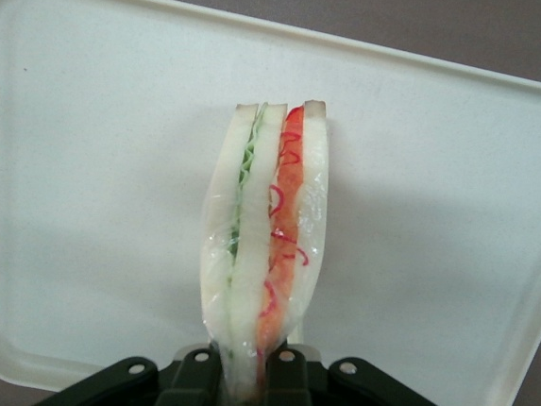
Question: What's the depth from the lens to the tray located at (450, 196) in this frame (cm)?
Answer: Around 22.6 cm

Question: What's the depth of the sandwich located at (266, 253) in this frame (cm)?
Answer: Around 14.7 cm

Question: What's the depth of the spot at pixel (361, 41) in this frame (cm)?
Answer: Around 20.9 cm

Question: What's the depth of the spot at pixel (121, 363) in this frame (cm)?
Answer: Around 11.0 cm

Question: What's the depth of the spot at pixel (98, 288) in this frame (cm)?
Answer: Around 25.5 cm

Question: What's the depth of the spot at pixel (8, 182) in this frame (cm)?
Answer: Around 24.0 cm

